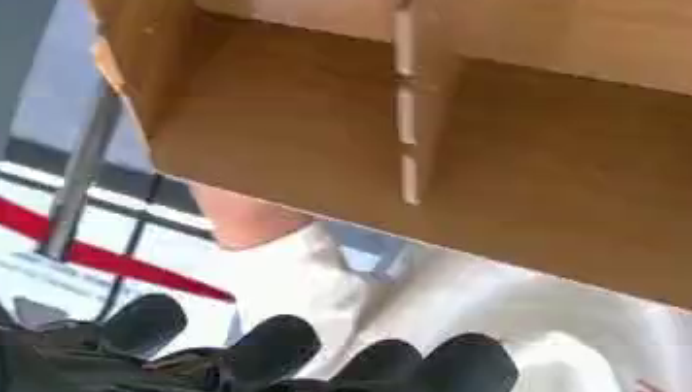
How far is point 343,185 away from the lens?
0.936 feet

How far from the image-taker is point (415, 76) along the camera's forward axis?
0.773ft

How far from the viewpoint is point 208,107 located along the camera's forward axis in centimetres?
30.1

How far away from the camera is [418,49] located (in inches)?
9.20

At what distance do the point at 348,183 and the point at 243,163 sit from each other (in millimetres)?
37

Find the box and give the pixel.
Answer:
[591, 123]

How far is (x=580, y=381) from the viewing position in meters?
0.936

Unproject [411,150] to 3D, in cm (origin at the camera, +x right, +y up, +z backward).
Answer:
(1.9, 1.4, -25.5)

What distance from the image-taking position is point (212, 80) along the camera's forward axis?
0.306m

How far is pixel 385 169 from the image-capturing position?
0.286m

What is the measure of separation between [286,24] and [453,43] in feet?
0.232

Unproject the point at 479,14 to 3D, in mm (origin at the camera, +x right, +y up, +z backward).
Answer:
(44, 61, -284)

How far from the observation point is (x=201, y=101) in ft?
0.992
